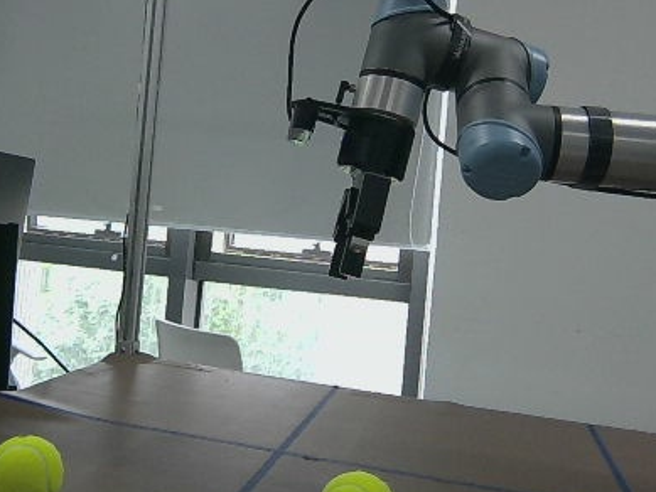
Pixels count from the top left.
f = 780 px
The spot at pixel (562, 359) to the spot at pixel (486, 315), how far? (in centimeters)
roughly 24.3 centimeters
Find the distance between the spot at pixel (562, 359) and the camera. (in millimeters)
roughly 2371 millimeters
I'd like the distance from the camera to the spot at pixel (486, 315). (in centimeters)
roughly 240.6 centimeters
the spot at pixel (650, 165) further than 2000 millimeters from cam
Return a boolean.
false
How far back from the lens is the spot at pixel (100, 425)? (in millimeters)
roughly 967 millimeters
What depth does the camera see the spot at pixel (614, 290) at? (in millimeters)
roughly 2347 millimeters
